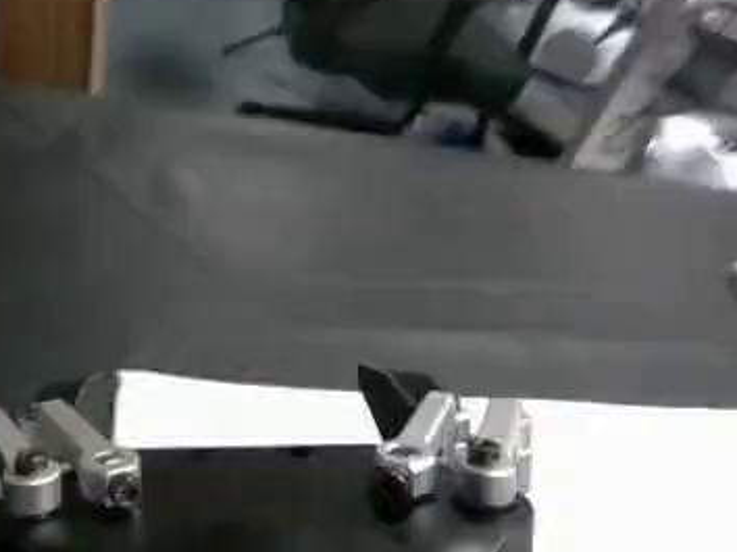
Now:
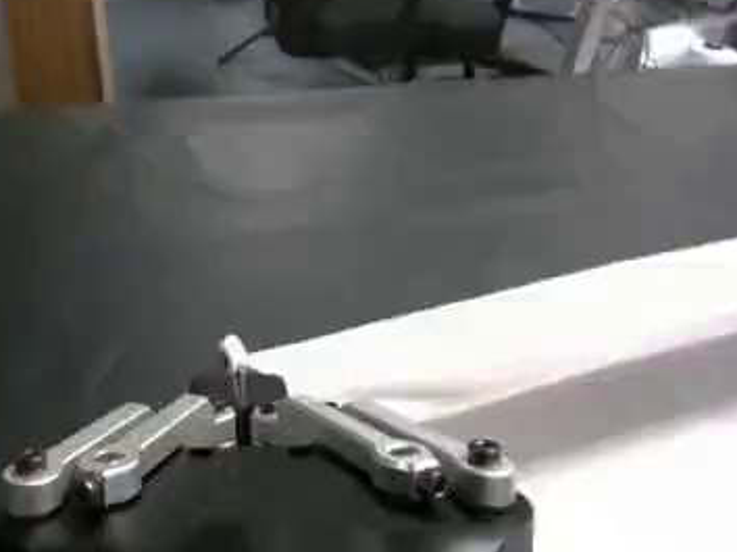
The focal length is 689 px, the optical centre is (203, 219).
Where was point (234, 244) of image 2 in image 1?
[204, 345]
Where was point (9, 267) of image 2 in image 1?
out of view
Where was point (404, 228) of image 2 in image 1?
[436, 364]
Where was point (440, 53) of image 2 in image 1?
[454, 92]
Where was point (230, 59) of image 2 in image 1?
[235, 51]
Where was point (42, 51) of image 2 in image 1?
[31, 3]
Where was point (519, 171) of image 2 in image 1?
[587, 307]
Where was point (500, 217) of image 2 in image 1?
[562, 373]
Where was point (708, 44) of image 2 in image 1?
[721, 147]
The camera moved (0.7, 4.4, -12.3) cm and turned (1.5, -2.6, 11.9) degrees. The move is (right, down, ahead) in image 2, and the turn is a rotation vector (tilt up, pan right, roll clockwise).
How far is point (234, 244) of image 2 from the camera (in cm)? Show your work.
Same point in image 1: (204, 345)
Lens distortion: small
Corrected for the turn = (204, 345) rotated by (-1.5, 2.6, -11.9) degrees = (263, 358)
Shift in y = 358 - 244 = 114 px
Pixels from centre = 358 - 219 = 139 px
Depth = (focal length * move down - pixels from centre * move ahead) / shift = (689 * 4.4 - 139 * (-12.3)) / 114 = (3031.6 - (-1709.7)) / 114 = 4741.3 / 114 = 41.6 cm
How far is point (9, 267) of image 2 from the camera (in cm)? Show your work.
Same point in image 1: out of view, so can't triangulate
Depth ~ 40.3 cm
